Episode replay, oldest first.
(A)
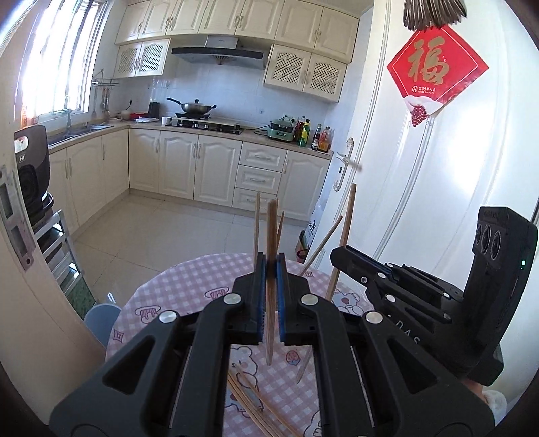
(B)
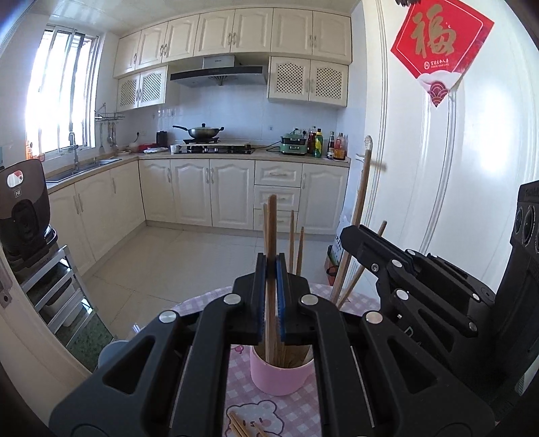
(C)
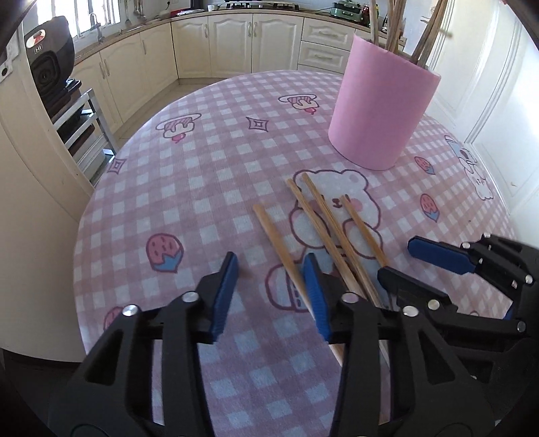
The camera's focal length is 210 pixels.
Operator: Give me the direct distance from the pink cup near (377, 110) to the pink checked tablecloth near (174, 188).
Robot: 169 mm.
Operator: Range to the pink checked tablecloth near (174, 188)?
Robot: 152 mm.
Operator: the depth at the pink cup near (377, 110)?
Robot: 132 mm.
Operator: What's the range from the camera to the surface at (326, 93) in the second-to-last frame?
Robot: 1705 mm.
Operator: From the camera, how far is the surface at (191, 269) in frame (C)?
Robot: 119 mm.
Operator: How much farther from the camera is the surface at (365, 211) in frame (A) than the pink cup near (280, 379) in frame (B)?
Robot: 532 mm.
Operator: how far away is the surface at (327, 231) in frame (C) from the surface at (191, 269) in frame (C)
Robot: 93 mm.
